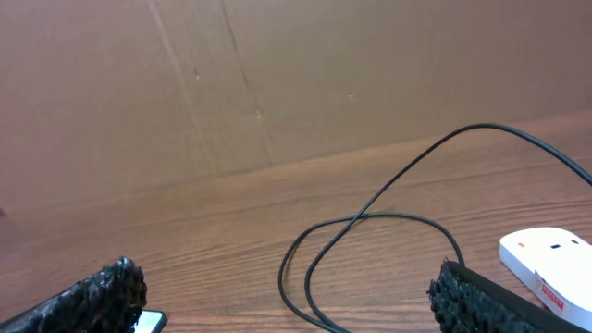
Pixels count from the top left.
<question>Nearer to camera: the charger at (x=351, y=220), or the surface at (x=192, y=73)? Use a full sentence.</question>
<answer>Between the charger at (x=351, y=220) and the surface at (x=192, y=73), the one more in the foreground is the charger at (x=351, y=220).</answer>
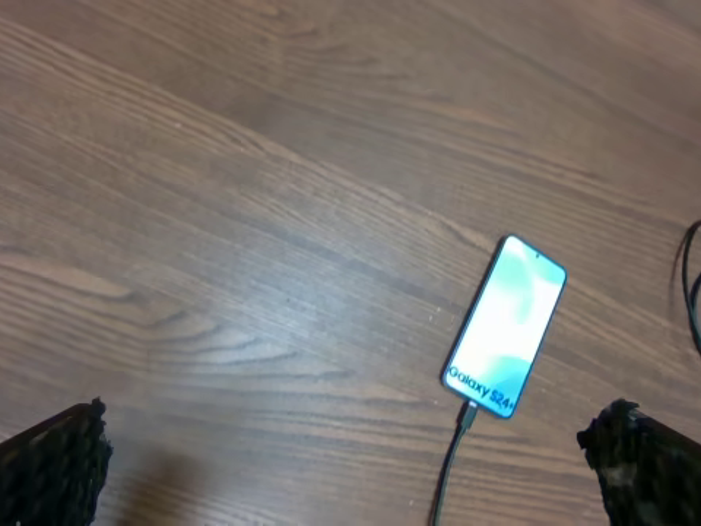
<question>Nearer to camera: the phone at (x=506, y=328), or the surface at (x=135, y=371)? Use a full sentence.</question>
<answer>Between the phone at (x=506, y=328) and the surface at (x=135, y=371), the one more in the foreground is the surface at (x=135, y=371).</answer>
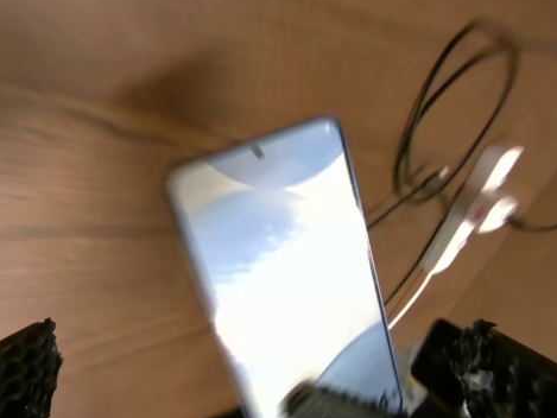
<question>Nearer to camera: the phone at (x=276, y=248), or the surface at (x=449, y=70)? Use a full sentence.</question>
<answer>Between the phone at (x=276, y=248) and the surface at (x=449, y=70), the one more in the foreground is the phone at (x=276, y=248).</answer>
